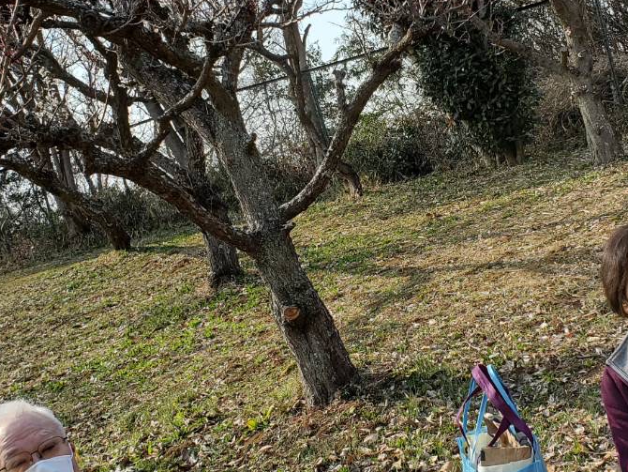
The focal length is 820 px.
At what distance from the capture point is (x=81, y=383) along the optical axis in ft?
25.7

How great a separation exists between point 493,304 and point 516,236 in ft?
6.75

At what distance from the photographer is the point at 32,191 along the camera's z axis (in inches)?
667

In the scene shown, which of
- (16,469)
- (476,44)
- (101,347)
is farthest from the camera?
(476,44)

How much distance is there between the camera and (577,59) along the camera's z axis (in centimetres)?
999

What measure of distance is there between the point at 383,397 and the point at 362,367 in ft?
1.87

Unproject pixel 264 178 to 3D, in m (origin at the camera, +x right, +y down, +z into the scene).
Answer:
(-0.33, -0.40, 5.71)

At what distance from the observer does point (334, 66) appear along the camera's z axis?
564 inches

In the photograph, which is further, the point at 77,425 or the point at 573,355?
the point at 77,425

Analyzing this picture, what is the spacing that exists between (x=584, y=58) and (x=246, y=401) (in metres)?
6.47

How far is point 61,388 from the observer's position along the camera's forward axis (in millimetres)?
7830

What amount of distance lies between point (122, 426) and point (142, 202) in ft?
33.6

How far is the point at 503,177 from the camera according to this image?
1179 cm

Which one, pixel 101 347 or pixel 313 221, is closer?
pixel 101 347

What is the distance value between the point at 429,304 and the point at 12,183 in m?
12.5

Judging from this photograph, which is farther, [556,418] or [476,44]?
[476,44]

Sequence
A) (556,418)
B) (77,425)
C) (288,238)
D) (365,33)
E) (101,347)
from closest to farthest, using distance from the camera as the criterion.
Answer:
(556,418) → (288,238) → (77,425) → (101,347) → (365,33)

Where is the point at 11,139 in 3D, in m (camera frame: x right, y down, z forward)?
(-1.45, -0.47, 4.07)

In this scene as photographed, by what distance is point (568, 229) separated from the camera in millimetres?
7996

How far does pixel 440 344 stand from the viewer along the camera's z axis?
586 centimetres

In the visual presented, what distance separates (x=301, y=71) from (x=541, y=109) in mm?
6708

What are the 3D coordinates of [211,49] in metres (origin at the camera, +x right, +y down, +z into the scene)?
(-0.56, -1.03, 4.57)

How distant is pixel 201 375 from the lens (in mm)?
6855
